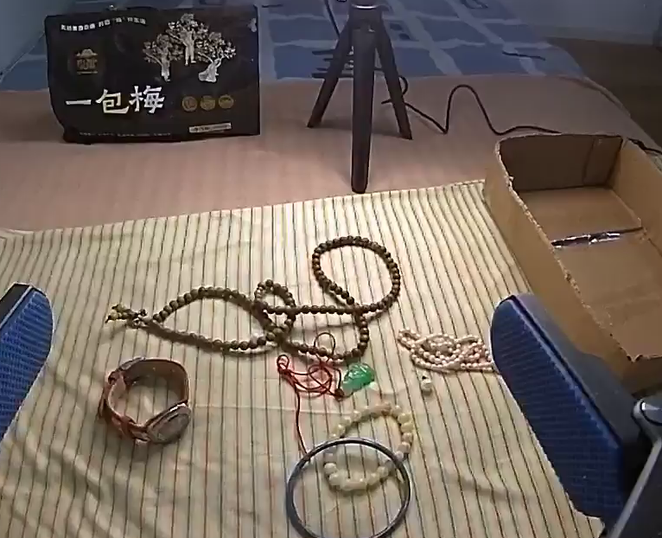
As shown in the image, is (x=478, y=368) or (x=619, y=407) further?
(x=478, y=368)

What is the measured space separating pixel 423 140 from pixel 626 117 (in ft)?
1.161

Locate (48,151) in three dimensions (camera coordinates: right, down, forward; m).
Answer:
(-0.319, -0.122, 0.533)

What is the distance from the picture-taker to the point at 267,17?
0.917 m

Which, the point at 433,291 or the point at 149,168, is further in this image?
the point at 149,168

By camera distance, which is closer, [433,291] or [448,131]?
[433,291]

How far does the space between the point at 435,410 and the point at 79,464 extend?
0.755ft

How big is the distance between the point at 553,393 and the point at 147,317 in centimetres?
34.5

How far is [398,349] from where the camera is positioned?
1.265 ft

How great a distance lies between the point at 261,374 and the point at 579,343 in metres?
0.221

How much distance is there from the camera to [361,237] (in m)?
0.470

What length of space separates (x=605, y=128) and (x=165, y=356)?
61.7 cm

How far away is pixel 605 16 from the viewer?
1.802 m

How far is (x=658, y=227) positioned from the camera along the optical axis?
0.458 m

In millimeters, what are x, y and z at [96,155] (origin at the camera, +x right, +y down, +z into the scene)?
(-257, -118, 535)

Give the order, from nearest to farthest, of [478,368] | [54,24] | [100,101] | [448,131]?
[478,368] → [54,24] → [100,101] → [448,131]

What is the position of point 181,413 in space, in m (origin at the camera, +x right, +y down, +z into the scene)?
(-0.089, 0.093, 0.317)

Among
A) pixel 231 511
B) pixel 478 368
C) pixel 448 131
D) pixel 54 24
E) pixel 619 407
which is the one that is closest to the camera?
pixel 619 407

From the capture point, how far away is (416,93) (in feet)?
2.228

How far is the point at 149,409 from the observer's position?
13.13 inches

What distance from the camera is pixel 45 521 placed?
10.46 inches

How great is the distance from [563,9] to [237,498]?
82.02 inches

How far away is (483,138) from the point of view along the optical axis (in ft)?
1.998
